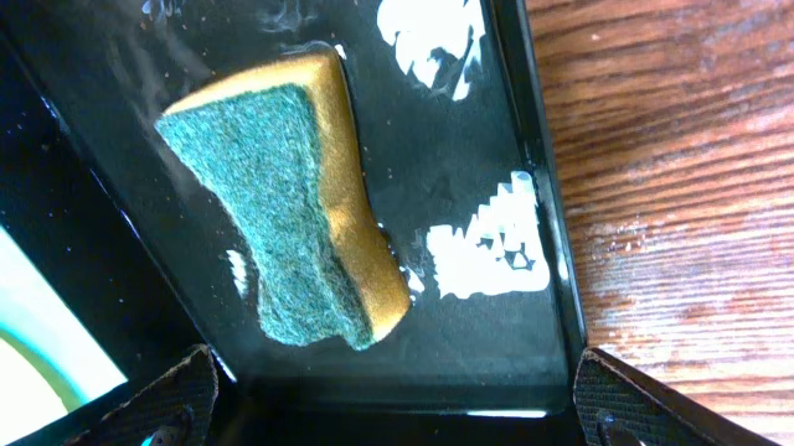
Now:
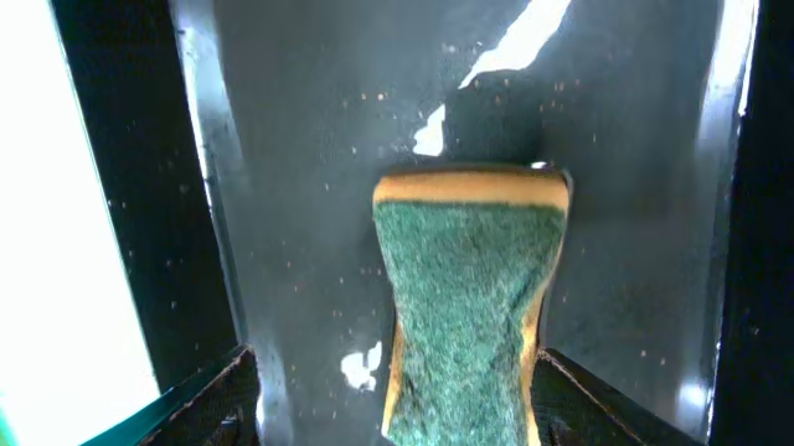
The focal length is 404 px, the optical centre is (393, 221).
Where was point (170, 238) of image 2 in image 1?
[45, 195]
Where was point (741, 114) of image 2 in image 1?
out of view
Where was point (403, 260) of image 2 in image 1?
[200, 169]
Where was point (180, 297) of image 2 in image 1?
[76, 244]
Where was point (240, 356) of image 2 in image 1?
on the gripper
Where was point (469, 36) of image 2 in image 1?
out of view
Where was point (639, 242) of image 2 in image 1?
[433, 97]
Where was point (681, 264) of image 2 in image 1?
[481, 110]
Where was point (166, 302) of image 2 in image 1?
[61, 250]
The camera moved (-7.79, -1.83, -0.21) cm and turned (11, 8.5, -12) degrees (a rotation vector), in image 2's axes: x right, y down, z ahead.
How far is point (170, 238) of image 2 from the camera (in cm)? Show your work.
Match in image 1: (45, 195)
Lens distortion: small
Without the rotation = (45, 195) rotated by (-11, -8.5, 12) degrees = (-62, 185)
Shift in x = -62 - 170 = -232 px
Pixels from centre = -62 - 393 = -455 px
Depth = (focal length * move right - pixels from centre * move ahead) / shift = (404 * (-7.79) - (-455) * (-0.21)) / (-232) = (-3147.16 - 95.55) / (-232) = -3242.71 / (-232) = 14.0 cm
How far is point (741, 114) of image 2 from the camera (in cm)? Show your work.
Match in image 1: out of view, so can't triangulate
Depth by eye ≈ 10.9 cm
